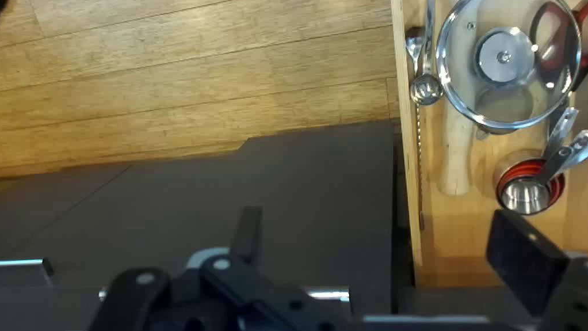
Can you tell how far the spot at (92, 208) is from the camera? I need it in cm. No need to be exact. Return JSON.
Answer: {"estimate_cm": 103}
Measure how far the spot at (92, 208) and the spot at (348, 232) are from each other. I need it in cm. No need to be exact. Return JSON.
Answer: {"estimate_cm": 69}
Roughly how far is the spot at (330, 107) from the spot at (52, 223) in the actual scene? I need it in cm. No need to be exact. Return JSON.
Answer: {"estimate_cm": 74}
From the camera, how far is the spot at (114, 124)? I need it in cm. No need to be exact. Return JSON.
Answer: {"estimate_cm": 130}
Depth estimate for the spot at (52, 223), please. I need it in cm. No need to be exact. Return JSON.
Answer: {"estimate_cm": 100}
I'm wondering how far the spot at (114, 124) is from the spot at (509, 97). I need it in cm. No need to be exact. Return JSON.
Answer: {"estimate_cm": 113}
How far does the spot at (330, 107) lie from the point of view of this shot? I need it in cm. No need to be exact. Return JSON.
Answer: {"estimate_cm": 113}
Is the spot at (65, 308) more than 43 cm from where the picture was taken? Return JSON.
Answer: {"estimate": true}
